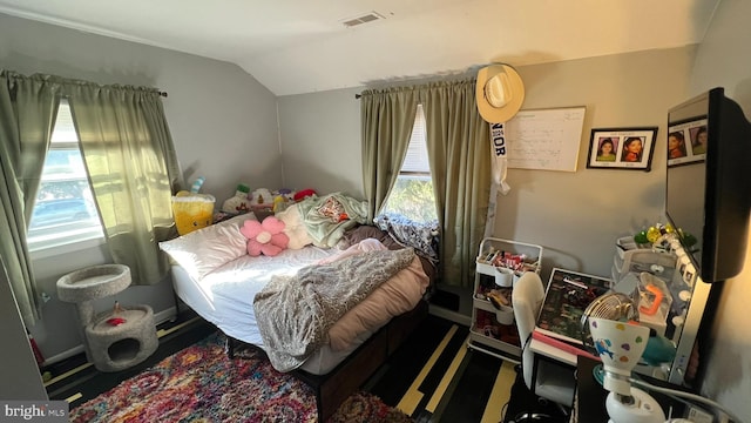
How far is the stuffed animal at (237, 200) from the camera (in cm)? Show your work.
Opposite edges: (248, 186), (226, 213)
Actual size ≈ 36.0 cm
Apparent size = √((248 − 226)² + (213 − 186)²) = 35 px
Focal length ≈ 300 px
Depth = focal length × actual size ÷ apparent size = 300 × 36.0 ÷ 35 = 308.6 cm
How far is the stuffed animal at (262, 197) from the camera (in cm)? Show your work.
Opposite edges: (249, 197), (273, 197)
Actual size ≈ 25.2 cm
Apparent size = 273 − 249 = 24 px
Depth = focal length × actual size ÷ apparent size = 300 × 25.2 ÷ 24 = 315.0 cm
